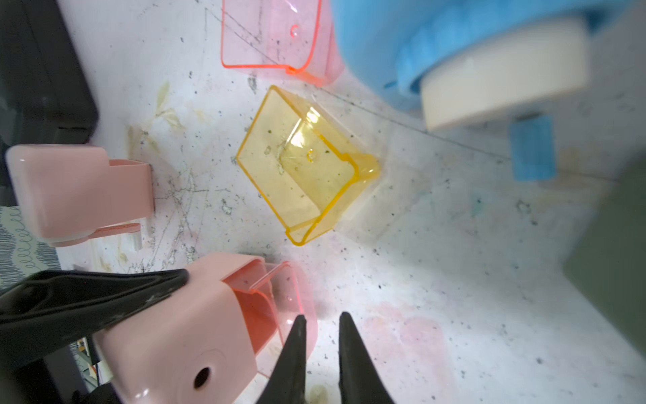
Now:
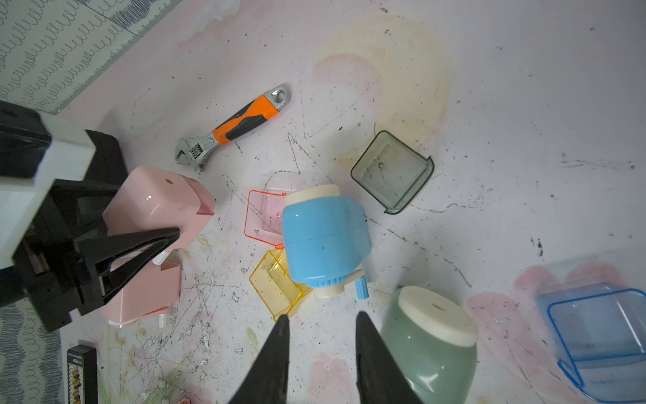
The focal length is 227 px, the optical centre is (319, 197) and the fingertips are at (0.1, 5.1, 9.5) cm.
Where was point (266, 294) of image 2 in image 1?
[276, 199]
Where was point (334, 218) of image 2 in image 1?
out of view
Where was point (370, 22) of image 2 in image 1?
out of view
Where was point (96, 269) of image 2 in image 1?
out of view
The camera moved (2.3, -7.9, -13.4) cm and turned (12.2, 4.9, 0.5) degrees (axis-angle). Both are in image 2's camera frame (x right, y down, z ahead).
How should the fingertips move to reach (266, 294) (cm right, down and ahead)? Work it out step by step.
In image 1: (276, 199)
Lens distortion: small, but non-square pixels can throw off triangulation
Depth ≈ 28.2 cm
Right of the camera ≈ -6.6 cm
Down from the camera ≈ 11.2 cm
From the fingertips = (right, down, depth) - fingertips = (-6.6, 11.2, 28.2) - (0.1, 5.1, 9.5) = (-6.7, 6.1, 18.7) cm
Would closing now pinch that exact spot? no
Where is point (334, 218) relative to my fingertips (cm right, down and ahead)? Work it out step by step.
In image 1: out of view, so can't triangulate
Depth ≈ 16.9 cm
Right of the camera ≈ 1.1 cm
Down from the camera ≈ 1.4 cm
From the fingertips = (right, down, depth) - fingertips = (1.1, 1.4, 16.9) - (0.1, 5.1, 9.5) = (1.0, -3.7, 7.4) cm
Would closing now pinch that exact spot? no
